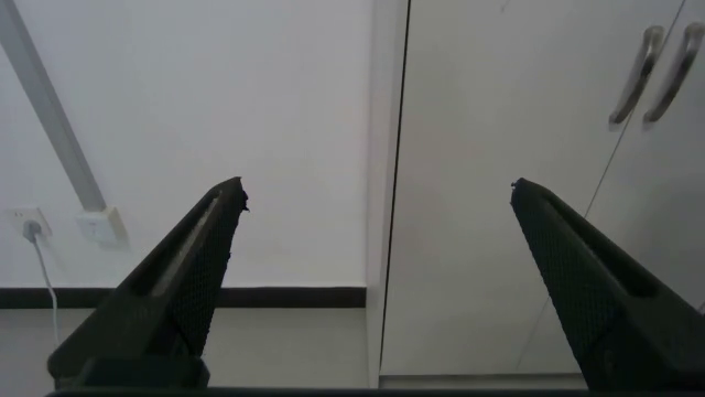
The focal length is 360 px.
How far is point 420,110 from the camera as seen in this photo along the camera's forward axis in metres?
0.322

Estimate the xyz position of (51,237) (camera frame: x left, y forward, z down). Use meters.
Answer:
(0.575, 0.673, 0.065)

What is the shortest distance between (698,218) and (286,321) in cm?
68.1

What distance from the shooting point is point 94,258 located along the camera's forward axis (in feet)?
2.298

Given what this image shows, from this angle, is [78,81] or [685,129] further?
[78,81]

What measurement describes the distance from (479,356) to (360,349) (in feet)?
0.816

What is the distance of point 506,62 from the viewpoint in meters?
0.305

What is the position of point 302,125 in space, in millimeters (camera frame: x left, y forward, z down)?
(80, 581, -128)

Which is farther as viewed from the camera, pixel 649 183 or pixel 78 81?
pixel 78 81

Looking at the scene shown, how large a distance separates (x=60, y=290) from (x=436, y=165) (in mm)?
817

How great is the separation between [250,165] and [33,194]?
15.56 inches

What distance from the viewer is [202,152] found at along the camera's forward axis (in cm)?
59.9

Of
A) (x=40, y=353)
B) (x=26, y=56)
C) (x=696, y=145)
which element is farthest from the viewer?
(x=40, y=353)

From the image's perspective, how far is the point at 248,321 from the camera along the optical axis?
2.471 feet

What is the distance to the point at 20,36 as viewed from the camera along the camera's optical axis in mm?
495

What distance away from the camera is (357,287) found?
75.5cm

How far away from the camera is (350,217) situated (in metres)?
0.672

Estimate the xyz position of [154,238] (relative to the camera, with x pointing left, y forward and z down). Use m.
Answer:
(0.378, 0.680, 0.067)

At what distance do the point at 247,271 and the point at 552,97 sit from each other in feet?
2.021

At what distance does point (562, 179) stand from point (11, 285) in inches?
39.72

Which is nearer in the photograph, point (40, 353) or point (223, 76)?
point (223, 76)

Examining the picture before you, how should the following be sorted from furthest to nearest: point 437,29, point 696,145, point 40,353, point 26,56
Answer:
point 40,353
point 26,56
point 696,145
point 437,29

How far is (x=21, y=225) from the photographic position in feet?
2.153
